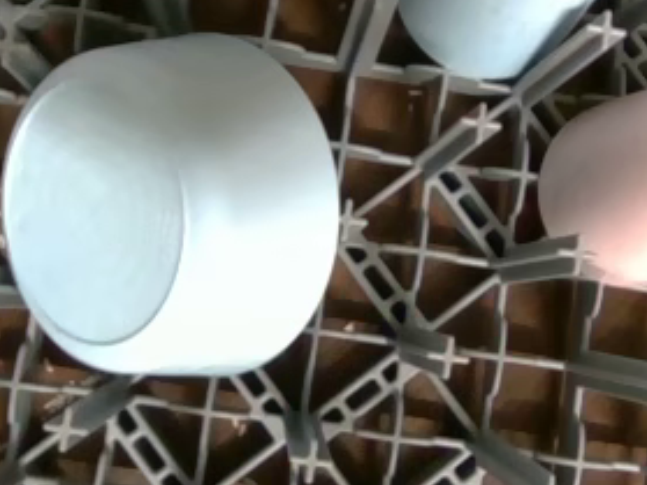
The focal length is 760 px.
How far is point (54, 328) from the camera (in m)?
0.240
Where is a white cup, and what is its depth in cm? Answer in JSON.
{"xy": [170, 175], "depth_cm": 20.6}
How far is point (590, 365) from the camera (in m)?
0.301
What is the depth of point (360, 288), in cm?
31.4
